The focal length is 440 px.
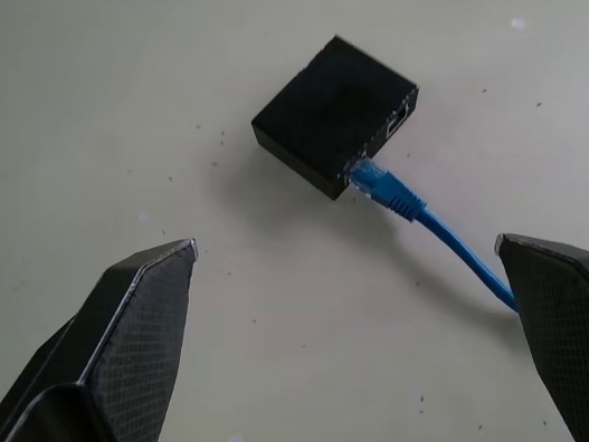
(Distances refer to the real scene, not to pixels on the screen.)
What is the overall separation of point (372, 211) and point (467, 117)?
61 millimetres

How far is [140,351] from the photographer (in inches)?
2.80

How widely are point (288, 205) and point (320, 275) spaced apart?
0.033 meters

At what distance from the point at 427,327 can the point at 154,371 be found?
4.58 inches

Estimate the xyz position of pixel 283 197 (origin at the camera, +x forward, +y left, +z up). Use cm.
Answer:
(19.0, 0.5, 1.0)

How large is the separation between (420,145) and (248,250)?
0.087 metres

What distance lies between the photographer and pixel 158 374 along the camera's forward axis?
7.8cm

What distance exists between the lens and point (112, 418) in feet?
0.203

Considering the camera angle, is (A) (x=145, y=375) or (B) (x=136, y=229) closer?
(A) (x=145, y=375)

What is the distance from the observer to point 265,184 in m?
0.193

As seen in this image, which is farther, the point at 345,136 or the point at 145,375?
the point at 345,136

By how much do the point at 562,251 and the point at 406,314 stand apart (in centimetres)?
9.3

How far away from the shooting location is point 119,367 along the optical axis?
0.212ft

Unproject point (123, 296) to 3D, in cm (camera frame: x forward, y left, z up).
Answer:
(7.0, 2.7, -1.2)

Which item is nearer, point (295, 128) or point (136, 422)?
point (136, 422)

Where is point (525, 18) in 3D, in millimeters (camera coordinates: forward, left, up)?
(207, -112, 98)

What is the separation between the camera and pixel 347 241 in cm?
18.0

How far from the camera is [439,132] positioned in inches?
7.53

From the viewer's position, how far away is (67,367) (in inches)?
2.32

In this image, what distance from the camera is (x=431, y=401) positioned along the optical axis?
0.152 m

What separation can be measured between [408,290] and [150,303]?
0.118m
